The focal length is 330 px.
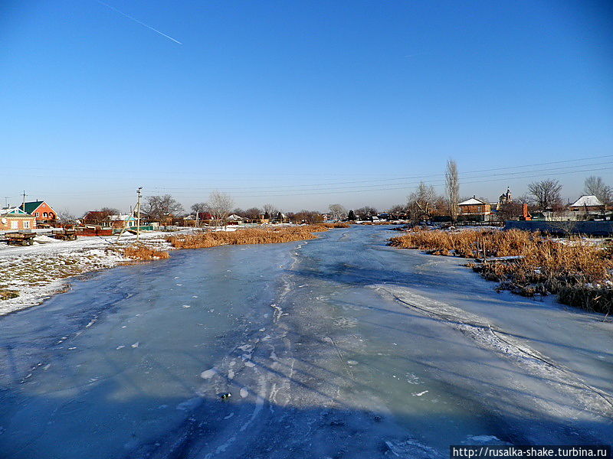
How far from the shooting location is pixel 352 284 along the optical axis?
10195 mm

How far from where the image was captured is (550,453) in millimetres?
2635

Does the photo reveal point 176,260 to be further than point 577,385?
Yes

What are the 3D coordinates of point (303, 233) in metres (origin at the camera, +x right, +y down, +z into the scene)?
(-0.39, 0.48, 37.31)

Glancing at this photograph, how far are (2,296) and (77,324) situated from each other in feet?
12.7

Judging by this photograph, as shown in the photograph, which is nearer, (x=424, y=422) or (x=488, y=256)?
(x=424, y=422)

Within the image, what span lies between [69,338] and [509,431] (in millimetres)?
6588

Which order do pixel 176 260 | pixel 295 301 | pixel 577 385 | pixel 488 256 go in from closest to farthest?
1. pixel 577 385
2. pixel 295 301
3. pixel 488 256
4. pixel 176 260

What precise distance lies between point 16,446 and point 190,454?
1.60 metres

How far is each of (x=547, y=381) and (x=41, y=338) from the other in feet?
25.2

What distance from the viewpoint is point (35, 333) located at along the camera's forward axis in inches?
237

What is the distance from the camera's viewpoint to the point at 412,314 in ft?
22.2

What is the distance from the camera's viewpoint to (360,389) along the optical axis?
12.2ft

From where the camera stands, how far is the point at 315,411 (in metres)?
3.29

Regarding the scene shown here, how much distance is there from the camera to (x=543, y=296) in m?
7.88

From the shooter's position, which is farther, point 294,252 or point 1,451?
point 294,252

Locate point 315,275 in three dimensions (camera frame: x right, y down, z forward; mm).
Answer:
(332, 1716, 12328)

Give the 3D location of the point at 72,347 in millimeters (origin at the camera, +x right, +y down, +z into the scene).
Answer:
(-3766, 1904, 5270)

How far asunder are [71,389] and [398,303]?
20.5 ft

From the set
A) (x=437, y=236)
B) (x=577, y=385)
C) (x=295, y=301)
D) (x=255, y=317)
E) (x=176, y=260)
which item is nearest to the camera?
(x=577, y=385)

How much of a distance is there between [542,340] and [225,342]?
5042 mm

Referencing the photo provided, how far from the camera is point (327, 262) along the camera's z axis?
15.9m

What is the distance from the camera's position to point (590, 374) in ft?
12.9
